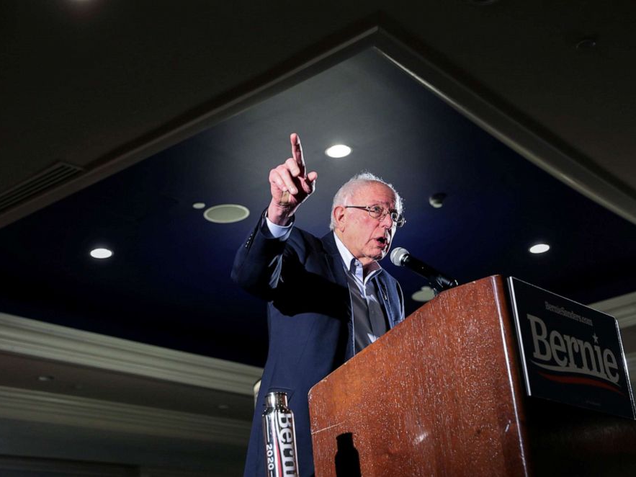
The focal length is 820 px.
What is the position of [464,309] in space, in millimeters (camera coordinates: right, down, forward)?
(187, 91, 1041)

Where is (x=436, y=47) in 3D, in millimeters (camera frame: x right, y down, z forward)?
(450, -722, 3091)

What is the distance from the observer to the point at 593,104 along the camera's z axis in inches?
138

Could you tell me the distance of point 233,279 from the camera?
177cm

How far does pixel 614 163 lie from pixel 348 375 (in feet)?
10.4

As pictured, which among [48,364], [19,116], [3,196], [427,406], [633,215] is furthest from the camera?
[48,364]

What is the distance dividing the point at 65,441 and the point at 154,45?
4861 millimetres

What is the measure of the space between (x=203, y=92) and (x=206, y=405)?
4.70 metres

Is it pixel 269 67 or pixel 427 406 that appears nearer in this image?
pixel 427 406

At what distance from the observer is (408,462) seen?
3.62 feet

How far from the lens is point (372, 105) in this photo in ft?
12.3

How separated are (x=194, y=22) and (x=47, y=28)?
19.4 inches

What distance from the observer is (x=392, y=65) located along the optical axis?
3482 millimetres

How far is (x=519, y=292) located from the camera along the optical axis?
3.32ft

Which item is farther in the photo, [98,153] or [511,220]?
[511,220]

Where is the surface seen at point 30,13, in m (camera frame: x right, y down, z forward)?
(-0.94, -0.74, 2.70)

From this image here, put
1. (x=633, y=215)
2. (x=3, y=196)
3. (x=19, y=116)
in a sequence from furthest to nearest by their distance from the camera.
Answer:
1. (x=633, y=215)
2. (x=3, y=196)
3. (x=19, y=116)

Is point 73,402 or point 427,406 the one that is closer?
point 427,406

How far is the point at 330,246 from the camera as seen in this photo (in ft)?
6.75

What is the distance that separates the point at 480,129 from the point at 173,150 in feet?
4.92

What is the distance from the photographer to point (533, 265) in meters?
5.88

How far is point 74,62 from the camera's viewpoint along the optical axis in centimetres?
294

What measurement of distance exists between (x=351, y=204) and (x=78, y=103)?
4.82 feet
